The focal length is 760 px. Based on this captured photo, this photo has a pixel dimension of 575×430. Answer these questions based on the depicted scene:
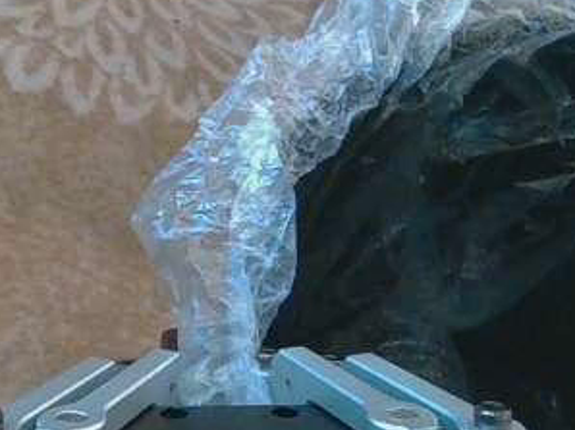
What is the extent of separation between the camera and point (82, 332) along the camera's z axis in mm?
485

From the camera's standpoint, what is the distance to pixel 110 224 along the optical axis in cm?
54.3

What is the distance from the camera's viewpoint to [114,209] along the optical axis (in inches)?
21.69

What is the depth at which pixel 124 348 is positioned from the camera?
49.7cm

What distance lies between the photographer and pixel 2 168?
1.712 feet

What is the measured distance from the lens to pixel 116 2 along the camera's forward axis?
2.228 feet

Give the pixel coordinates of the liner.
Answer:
(402,10)

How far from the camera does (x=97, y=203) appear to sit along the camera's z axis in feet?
1.79
